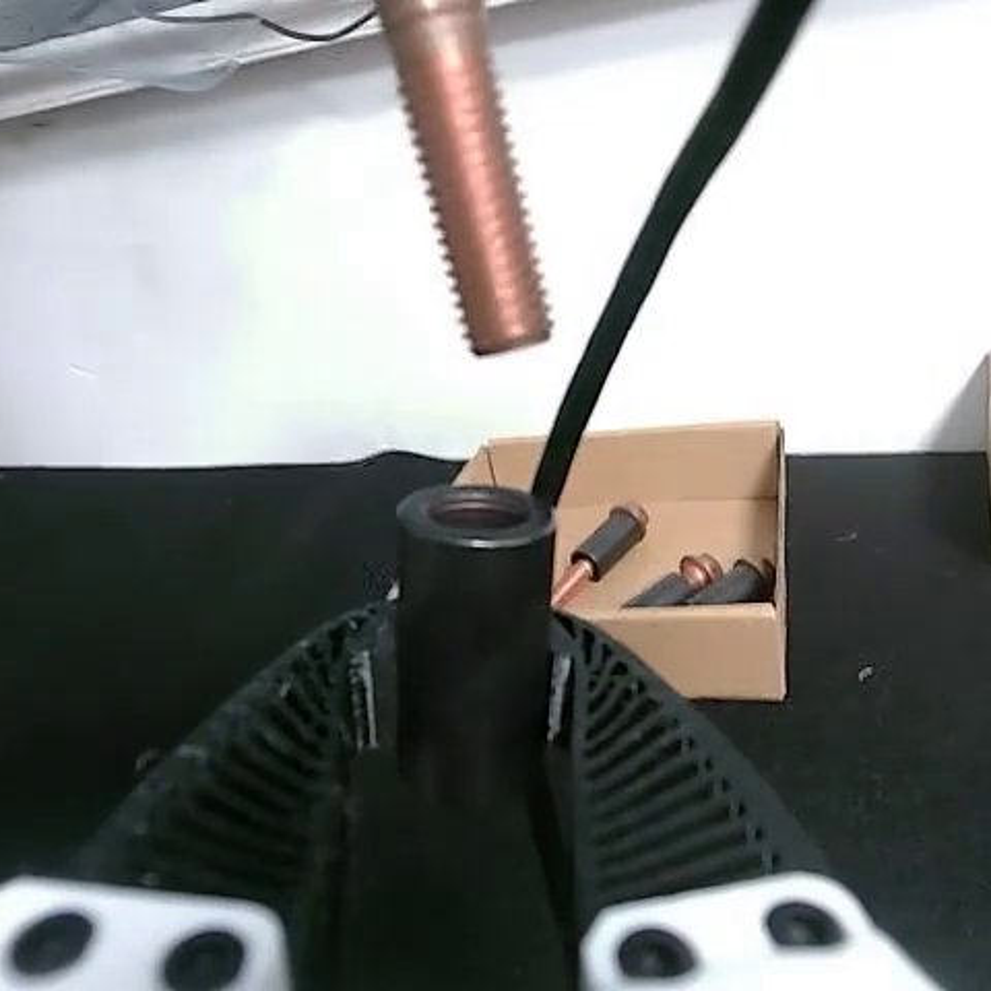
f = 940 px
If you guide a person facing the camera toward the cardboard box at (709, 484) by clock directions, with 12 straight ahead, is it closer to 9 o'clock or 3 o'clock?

9 o'clock

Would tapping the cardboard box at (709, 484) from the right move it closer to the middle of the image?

yes

